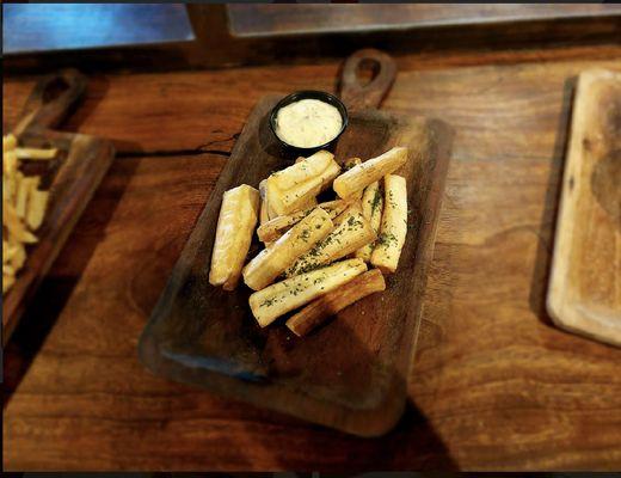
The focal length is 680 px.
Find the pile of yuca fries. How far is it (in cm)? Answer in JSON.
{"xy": [314, 236], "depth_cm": 52.0}
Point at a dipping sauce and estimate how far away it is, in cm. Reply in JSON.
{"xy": [308, 123], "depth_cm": 53.8}
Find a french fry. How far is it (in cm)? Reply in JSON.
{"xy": [301, 289], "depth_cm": 52.3}
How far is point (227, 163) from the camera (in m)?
0.492
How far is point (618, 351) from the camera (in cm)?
64.9
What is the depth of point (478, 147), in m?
0.782
